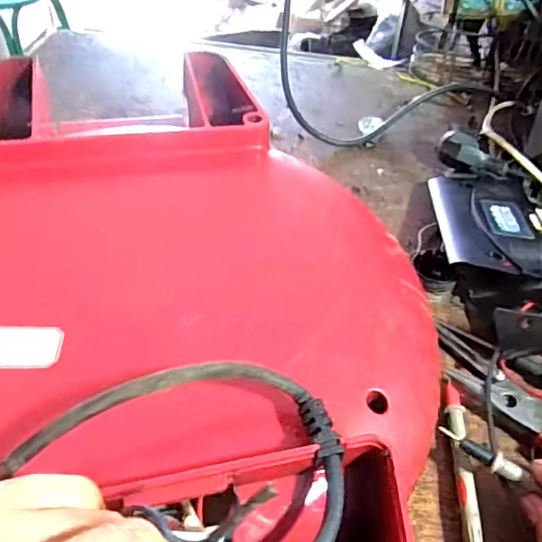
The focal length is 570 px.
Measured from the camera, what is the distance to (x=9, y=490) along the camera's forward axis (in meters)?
0.18

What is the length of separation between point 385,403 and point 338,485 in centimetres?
5.9

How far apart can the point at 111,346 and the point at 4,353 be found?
0.160 feet

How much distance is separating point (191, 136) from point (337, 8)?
5.601ft

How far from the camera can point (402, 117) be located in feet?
1.92

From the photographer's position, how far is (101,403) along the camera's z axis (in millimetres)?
225

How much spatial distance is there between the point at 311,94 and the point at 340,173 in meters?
0.15

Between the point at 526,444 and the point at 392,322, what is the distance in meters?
0.12

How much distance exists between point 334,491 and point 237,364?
0.215 feet

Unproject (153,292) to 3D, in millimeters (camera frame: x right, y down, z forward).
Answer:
(-63, 12, 311)

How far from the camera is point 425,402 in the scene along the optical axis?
0.947 ft

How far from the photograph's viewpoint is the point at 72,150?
37.7 cm

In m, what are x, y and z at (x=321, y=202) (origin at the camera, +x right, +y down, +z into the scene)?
(0.033, -0.044, 0.369)

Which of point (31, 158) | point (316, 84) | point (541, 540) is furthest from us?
point (316, 84)

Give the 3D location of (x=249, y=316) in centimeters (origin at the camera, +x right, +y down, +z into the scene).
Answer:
(-1.1, 2.4, 29.8)

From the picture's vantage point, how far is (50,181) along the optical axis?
1.194ft

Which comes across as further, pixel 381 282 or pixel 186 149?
pixel 186 149

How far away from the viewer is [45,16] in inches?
79.42

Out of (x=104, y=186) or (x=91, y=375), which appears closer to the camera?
(x=91, y=375)

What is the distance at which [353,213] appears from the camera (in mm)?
364

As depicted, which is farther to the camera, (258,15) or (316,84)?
(258,15)

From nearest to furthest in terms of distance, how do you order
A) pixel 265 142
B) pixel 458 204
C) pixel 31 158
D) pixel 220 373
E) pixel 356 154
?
pixel 220 373 → pixel 31 158 → pixel 265 142 → pixel 458 204 → pixel 356 154

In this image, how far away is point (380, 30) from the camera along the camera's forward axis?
1.83 meters
